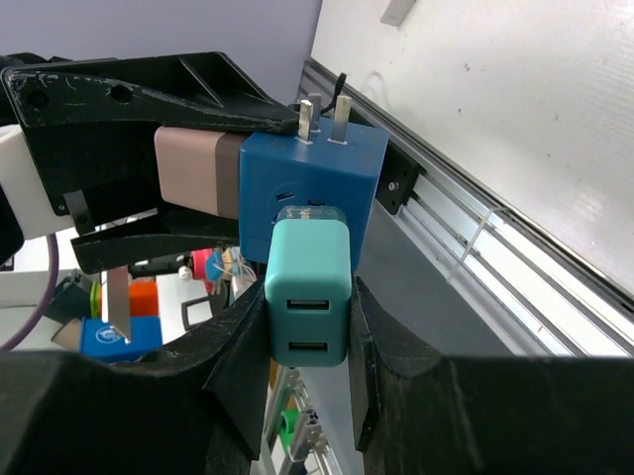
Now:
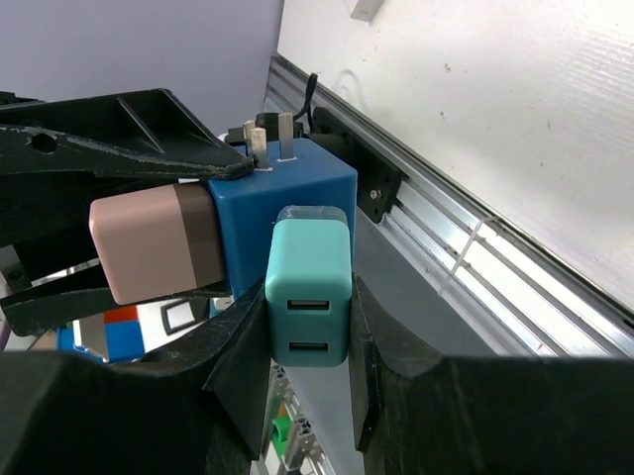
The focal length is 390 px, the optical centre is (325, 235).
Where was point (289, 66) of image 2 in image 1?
[321, 70]
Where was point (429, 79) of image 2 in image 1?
[449, 78]
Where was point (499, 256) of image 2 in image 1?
[506, 244]
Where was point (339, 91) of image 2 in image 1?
[365, 91]
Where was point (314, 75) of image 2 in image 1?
[343, 75]
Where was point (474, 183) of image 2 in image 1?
[485, 175]
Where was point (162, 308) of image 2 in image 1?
[183, 304]
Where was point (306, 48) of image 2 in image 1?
[338, 52]
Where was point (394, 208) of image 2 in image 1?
[411, 200]
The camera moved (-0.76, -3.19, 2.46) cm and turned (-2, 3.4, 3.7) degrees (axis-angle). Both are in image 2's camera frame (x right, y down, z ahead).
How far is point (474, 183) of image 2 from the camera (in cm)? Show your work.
Same point in image 1: (485, 175)
Lens distortion: small
With the camera's turn undone = (485, 175) rotated by (2, -3.4, -3.7) degrees = (455, 153)
Disparity in y = 153 - 183 = -30 px
Pixels from centre = 153 - 235 = -82 px
Depth = (focal length * move down - pixels from centre * move ahead) / disparity = (390 * (-3.19) - (-82) * 2.46) / (-30) = (-1244.1 - (-201.72)) / (-30) = -1042.38 / (-30) = 34.7 cm
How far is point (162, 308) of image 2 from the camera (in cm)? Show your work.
Same point in image 1: (183, 304)
Lens distortion: small
With the camera's turn undone = (183, 304) rotated by (2, -3.4, -3.7) degrees = (162, 301)
Disparity in y = 301 - 308 = -7 px, too small to triangulate
Estimated depth: about 210.1 cm
